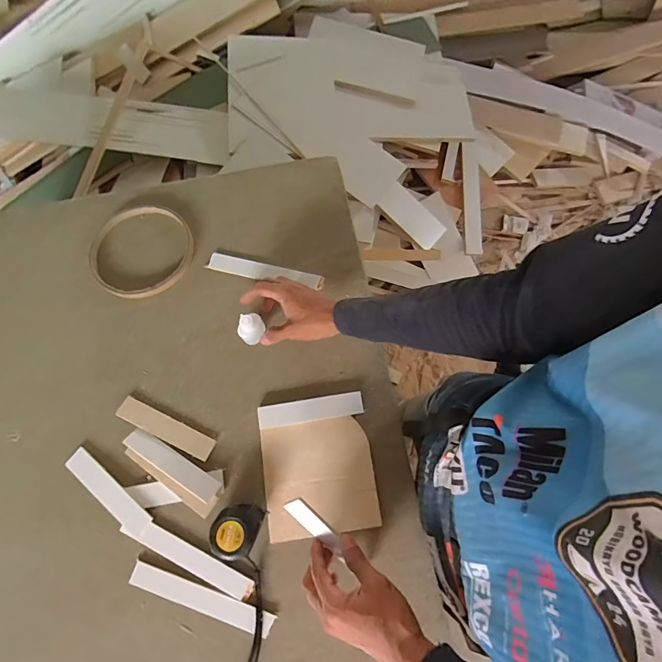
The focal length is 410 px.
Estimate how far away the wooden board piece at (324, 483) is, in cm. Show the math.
Edge pixels: (321, 420), (339, 532)
Real size ≈ 15.8 cm
Apparent size = √((339 - 321)² + (532 - 420)²) = 113 px
Distance from the camera = focal length · real size / apparent size = 410 · 15.8 / 113 = 57.3 cm
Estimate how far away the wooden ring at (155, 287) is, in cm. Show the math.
Edge pixels: (89, 250), (195, 250)
Real size ≈ 17.4 cm
Apparent size = 195 - 89 = 106 px
Distance from the camera = focal length · real size / apparent size = 410 · 17.4 / 106 = 67.3 cm
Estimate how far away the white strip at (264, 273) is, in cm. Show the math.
Edge pixels: (209, 259), (323, 285)
Real size ≈ 19.0 cm
Apparent size = √((323 - 209)² + (285 - 259)²) = 117 px
Distance from the camera = focal length · real size / apparent size = 410 · 19.0 / 117 = 66.6 cm
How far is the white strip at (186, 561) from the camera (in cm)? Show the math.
Edge pixels: (122, 526), (246, 598)
Real size ≈ 18.8 cm
Apparent size = √((246 - 122)² + (598 - 526)²) = 143 px
Distance from the camera = focal length · real size / apparent size = 410 · 18.8 / 143 = 53.9 cm
